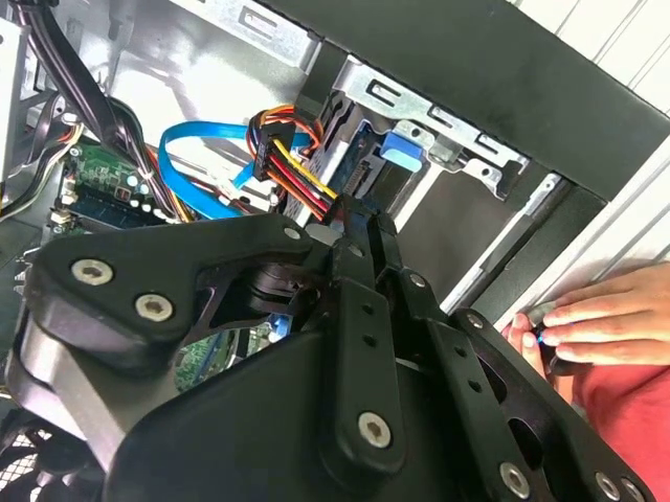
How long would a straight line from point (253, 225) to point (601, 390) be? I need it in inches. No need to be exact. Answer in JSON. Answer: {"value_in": 26}
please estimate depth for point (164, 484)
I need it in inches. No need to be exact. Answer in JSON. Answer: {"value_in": 2}
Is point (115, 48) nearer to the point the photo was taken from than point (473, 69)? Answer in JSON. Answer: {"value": false}
